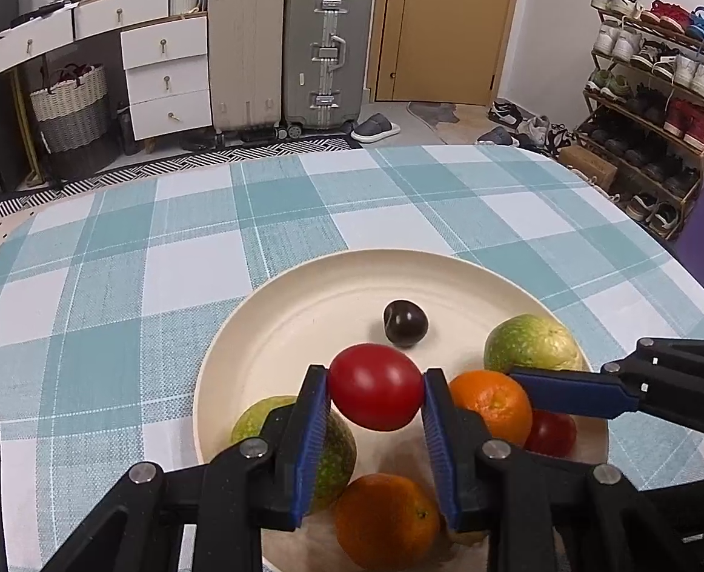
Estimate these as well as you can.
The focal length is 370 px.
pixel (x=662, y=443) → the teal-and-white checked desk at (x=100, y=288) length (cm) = 46.6
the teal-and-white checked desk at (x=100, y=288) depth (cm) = 26.6
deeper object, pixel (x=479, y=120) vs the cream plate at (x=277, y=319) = pixel (x=479, y=120)
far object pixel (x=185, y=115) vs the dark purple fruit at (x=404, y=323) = pixel (x=185, y=115)
